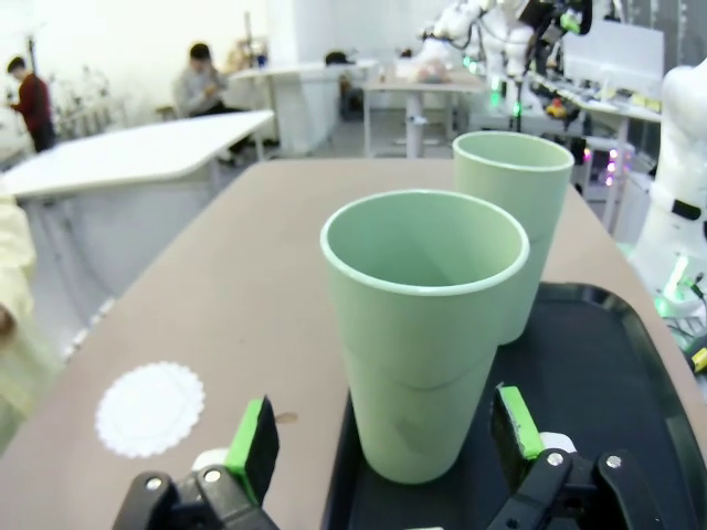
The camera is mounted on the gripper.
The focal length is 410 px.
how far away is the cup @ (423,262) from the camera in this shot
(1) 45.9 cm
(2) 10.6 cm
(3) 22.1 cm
3
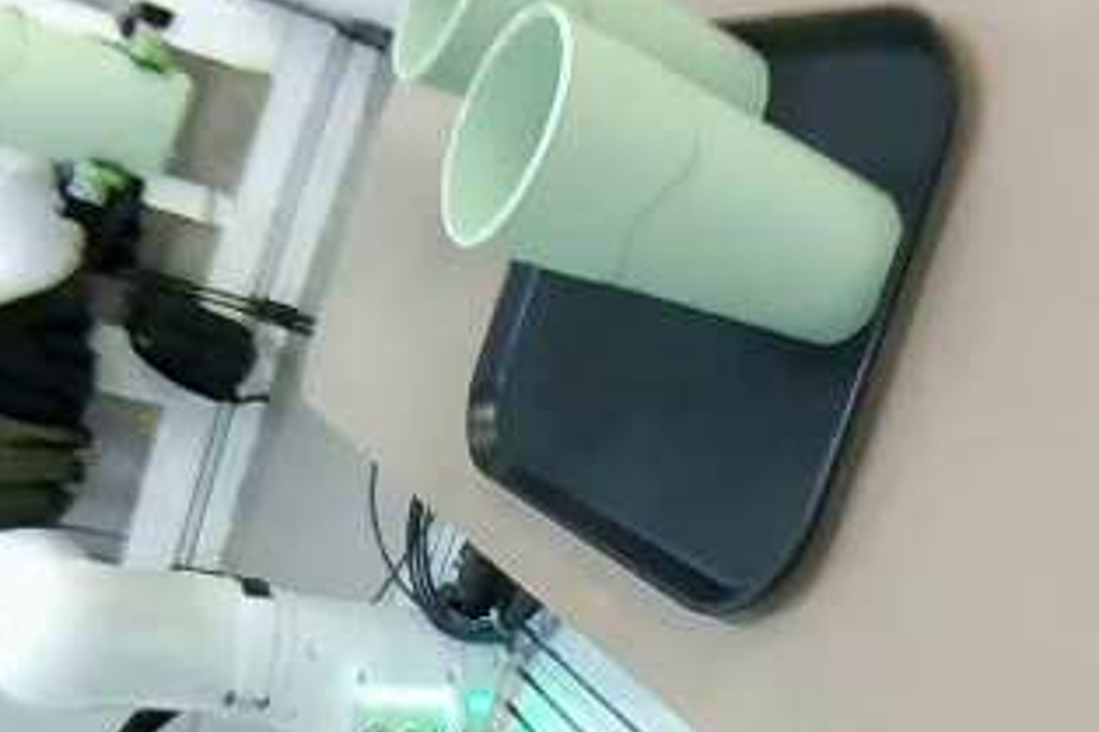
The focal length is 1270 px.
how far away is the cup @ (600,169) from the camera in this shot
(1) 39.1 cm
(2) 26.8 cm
1
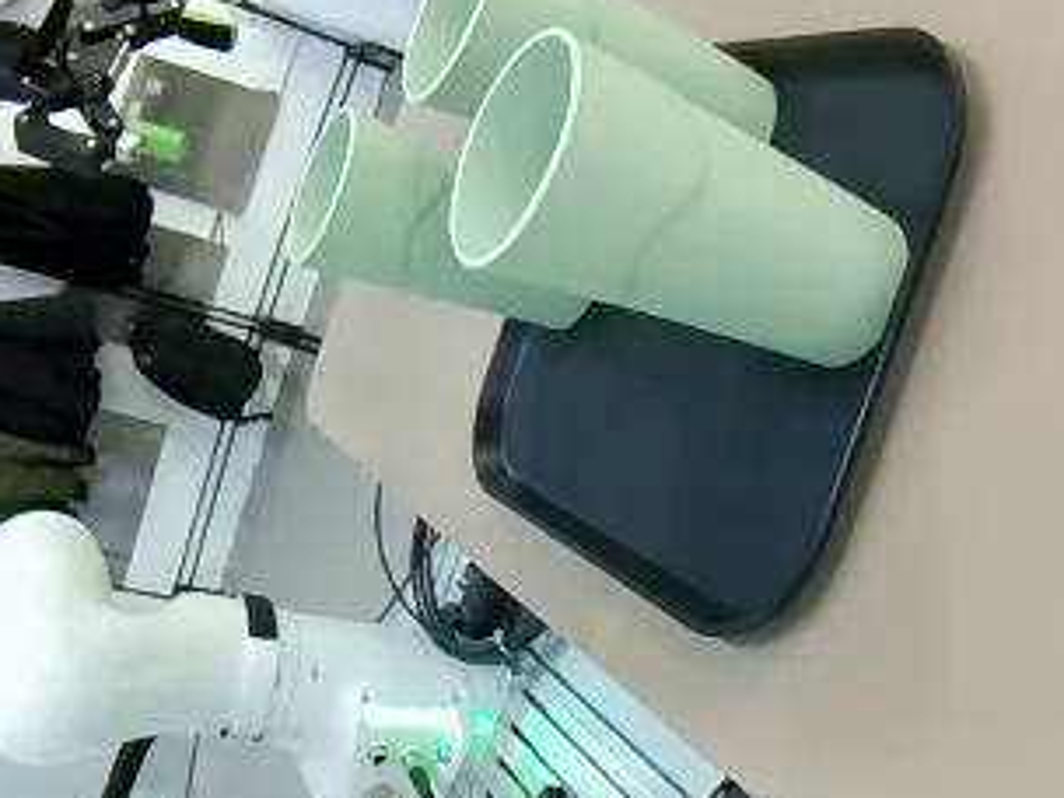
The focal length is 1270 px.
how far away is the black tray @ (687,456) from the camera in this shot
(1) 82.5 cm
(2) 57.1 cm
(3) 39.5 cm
2
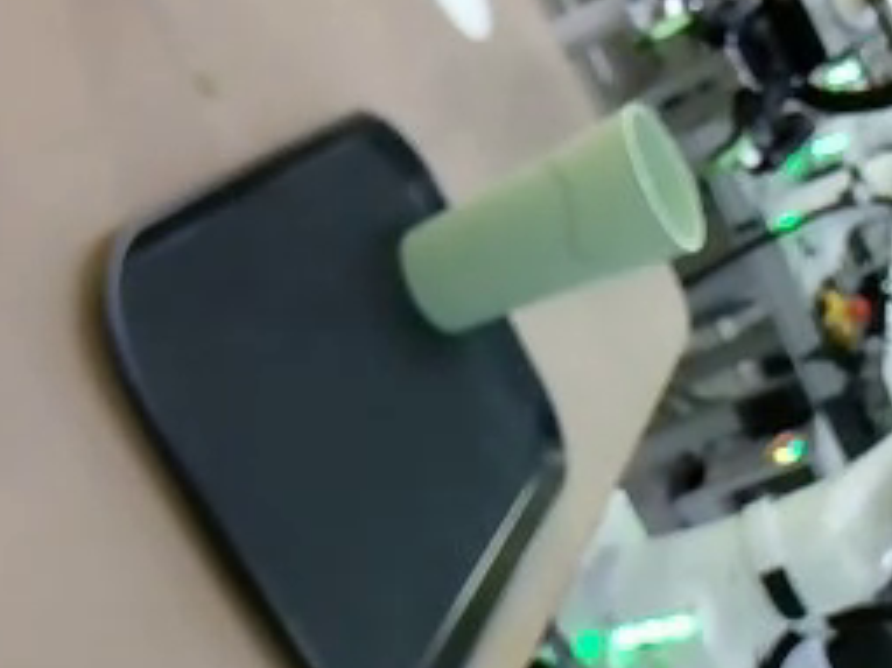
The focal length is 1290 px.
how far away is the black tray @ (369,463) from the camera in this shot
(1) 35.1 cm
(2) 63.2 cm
2
